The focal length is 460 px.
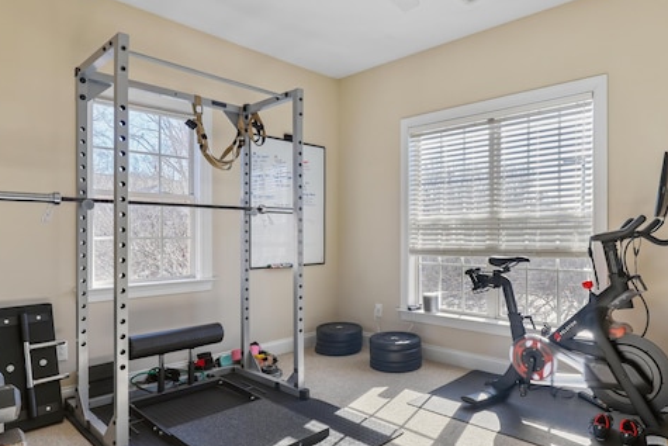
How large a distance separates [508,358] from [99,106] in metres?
3.48

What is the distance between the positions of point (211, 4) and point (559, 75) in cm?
253

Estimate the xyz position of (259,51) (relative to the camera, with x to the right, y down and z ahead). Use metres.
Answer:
(-0.65, -1.52, 4.10)

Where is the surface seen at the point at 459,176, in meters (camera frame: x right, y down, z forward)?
(1.05, -0.39, 3.76)

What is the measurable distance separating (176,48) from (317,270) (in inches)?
90.9

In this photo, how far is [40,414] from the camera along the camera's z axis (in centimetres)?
272

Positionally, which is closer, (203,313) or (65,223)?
(65,223)

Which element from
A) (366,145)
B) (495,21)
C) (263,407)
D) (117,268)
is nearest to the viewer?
(117,268)

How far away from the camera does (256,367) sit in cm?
356

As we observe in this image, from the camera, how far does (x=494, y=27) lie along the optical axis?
3.53m

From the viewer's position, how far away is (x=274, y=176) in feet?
13.7

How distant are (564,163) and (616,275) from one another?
962mm

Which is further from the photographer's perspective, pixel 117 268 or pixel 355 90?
pixel 355 90

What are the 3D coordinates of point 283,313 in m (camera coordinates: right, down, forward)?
(-0.46, 0.82, 4.23)

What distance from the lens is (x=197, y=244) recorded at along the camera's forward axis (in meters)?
3.72

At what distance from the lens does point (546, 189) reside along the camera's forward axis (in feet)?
10.6

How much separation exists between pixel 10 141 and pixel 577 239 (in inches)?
145

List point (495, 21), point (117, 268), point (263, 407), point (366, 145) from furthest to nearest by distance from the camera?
1. point (366, 145)
2. point (495, 21)
3. point (263, 407)
4. point (117, 268)

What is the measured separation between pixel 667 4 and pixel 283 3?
2484 millimetres

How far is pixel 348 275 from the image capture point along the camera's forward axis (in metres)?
4.65

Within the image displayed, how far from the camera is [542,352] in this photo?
9.13ft

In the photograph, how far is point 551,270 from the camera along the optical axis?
3.25 m

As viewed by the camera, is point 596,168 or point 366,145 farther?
point 366,145
